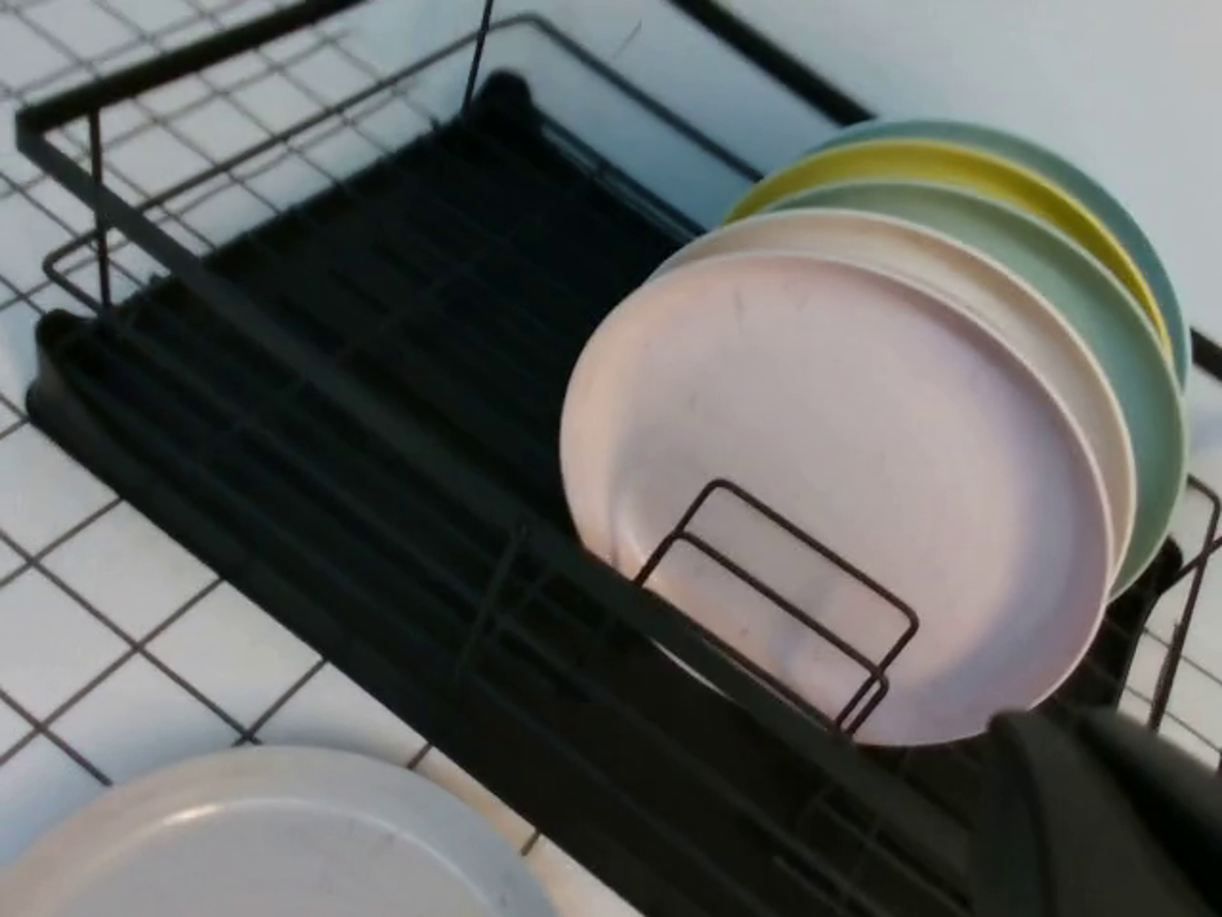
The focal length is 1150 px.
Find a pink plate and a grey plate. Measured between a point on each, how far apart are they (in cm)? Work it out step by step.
Pink plate: pixel (841, 480), depth ≈ 37.2 cm
Grey plate: pixel (251, 841), depth ≈ 38.1 cm
Offset in the image plane ≈ 22.6 cm
Depth offset = 38.1 − 37.2 = 0.9 cm
Straight-line distance = √(offset in the image plane² + depth offset²) = √(22.6² + 0.9²) = 22.6 cm
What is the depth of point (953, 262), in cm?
33.5
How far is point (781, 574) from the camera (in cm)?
40.4
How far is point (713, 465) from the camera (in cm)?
39.6
